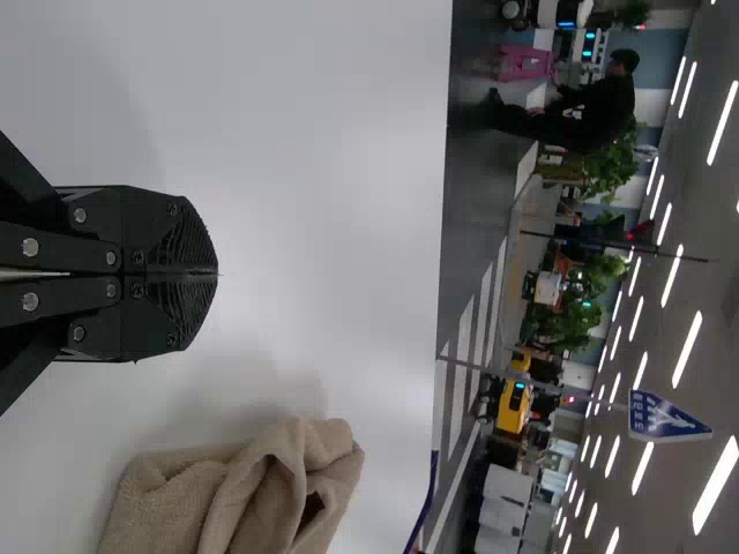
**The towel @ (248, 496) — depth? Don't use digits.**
Twenty-seven centimetres

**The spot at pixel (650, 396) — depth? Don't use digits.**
Three hundred thirty-one centimetres

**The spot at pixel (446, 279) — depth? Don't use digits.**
Four hundred seven centimetres

